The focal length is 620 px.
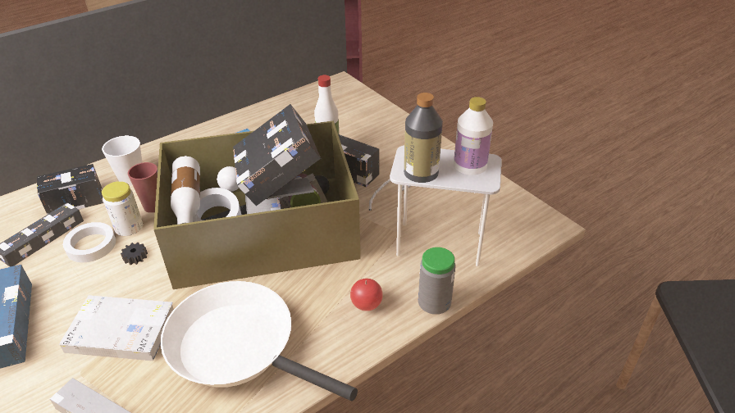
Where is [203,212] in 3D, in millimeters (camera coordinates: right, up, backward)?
(-373, -14, -1402)

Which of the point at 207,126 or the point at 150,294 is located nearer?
the point at 150,294

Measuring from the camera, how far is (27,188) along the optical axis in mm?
1550

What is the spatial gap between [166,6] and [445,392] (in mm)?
1385

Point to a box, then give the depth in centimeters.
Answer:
[70,188], 144.2 centimeters

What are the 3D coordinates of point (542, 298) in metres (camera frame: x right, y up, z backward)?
(0.637, -0.336, -2.237)

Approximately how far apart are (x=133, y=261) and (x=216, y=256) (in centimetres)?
22.4

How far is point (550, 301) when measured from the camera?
222.5cm

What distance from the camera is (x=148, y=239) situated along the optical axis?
140.0 centimetres

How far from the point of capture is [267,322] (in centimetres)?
120.9

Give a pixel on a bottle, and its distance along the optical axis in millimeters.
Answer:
(422,141), 1138 millimeters

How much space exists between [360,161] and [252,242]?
376 mm

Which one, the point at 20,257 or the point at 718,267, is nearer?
the point at 20,257

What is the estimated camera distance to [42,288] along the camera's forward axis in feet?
4.236

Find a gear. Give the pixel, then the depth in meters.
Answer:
[134, 253], 1.339 meters

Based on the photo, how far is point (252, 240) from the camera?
48.94 inches

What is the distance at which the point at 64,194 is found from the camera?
1.445 metres

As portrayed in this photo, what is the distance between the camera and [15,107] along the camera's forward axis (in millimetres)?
1439

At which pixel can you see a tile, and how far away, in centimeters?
[294, 188], 130.2 centimeters

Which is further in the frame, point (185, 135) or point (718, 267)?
point (718, 267)

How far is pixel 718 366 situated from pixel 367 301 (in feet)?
2.959
